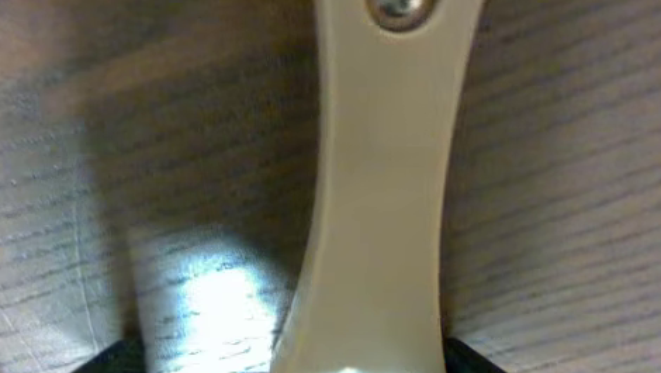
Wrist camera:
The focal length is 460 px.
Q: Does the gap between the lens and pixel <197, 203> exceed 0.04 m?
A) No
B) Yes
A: B)
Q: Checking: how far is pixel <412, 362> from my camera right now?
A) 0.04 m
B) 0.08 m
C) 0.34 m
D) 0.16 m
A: B)
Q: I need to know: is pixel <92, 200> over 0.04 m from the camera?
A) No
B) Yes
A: B)
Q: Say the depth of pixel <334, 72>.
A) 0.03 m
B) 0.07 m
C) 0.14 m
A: B)
